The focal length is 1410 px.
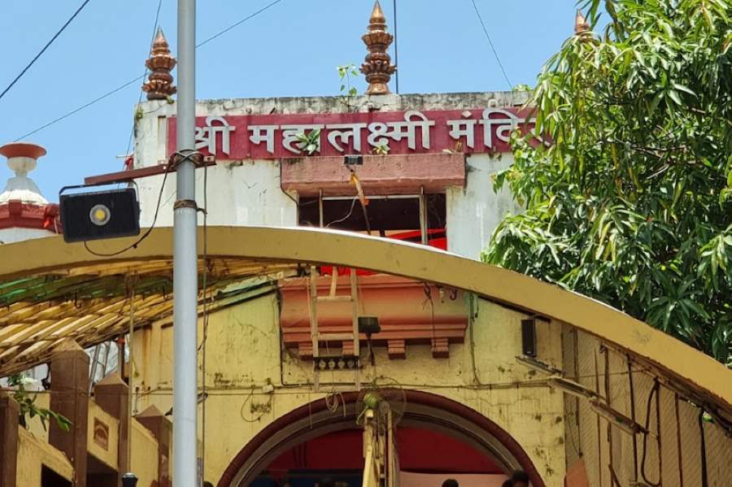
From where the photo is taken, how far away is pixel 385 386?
16.1 m

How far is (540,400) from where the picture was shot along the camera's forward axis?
1600 cm

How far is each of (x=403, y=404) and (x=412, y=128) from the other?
3915 mm

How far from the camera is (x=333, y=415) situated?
16.8 meters

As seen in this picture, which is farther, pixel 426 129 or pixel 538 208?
pixel 426 129

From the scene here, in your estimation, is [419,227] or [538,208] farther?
[419,227]

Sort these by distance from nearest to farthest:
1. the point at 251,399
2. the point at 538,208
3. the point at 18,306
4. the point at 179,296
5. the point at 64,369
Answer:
the point at 179,296 → the point at 18,306 → the point at 64,369 → the point at 538,208 → the point at 251,399

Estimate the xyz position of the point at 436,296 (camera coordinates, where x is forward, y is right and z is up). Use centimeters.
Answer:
(1581, 79, -59)

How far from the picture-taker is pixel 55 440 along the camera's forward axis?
11.2m

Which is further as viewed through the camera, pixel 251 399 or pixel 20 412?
pixel 251 399

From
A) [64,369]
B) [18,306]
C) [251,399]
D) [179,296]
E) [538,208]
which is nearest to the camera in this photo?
[179,296]

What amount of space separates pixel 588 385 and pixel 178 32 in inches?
302

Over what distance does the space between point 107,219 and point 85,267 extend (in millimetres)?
878

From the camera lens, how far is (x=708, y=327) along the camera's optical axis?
40.4ft

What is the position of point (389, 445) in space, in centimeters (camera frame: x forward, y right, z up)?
(1405, 23, -201)

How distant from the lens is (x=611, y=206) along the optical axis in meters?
12.3

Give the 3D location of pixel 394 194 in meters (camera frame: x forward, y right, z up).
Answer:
(17.48, 0.36, 0.60)

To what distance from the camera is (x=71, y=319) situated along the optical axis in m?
10.6

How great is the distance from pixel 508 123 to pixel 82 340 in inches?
291

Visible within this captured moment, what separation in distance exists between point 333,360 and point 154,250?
7.96m

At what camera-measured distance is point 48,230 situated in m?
16.6

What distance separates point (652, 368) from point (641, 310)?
334 cm

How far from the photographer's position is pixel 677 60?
11.5 meters
